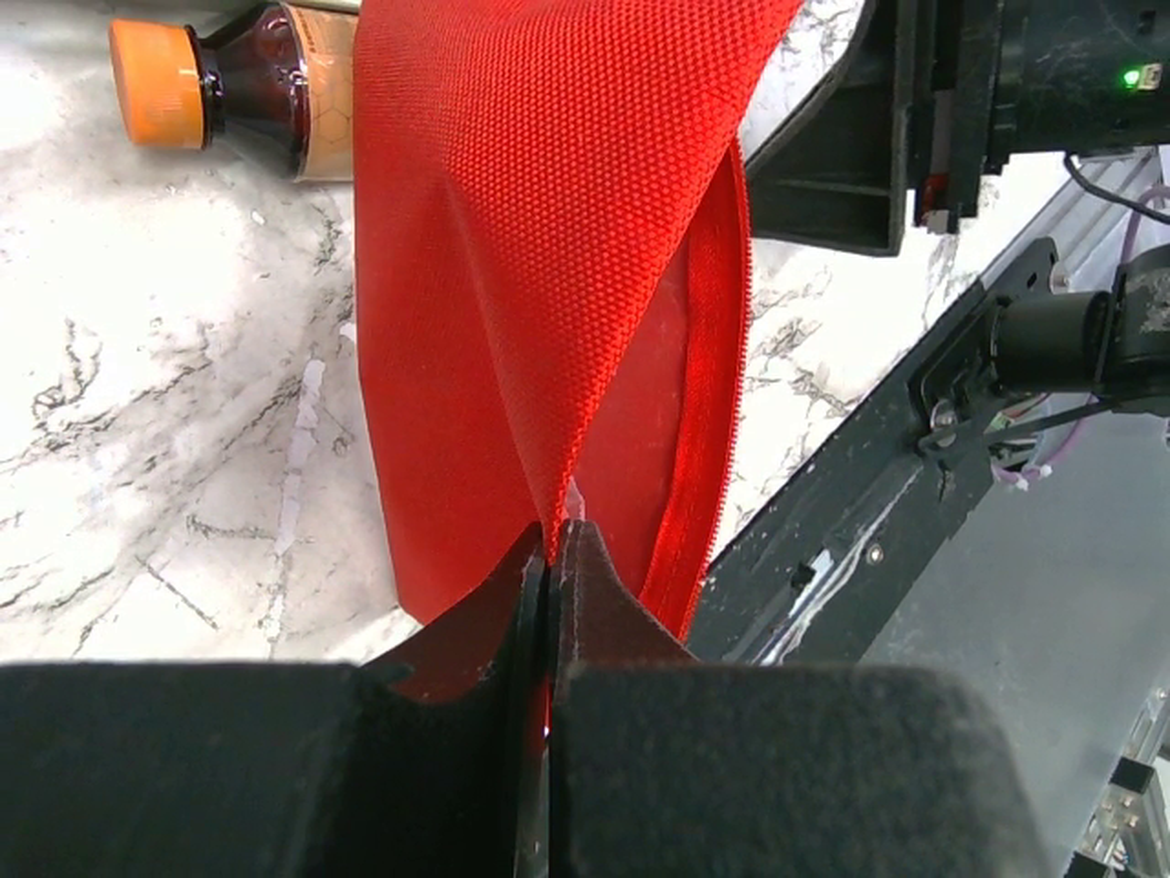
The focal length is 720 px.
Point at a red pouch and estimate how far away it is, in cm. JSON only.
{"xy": [551, 169], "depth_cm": 10.5}
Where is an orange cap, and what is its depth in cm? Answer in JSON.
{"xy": [156, 72], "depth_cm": 17.0}
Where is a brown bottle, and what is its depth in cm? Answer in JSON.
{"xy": [265, 83], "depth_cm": 18.0}
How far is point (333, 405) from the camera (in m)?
0.235
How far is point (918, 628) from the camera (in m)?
0.449
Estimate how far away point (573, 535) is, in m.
0.132
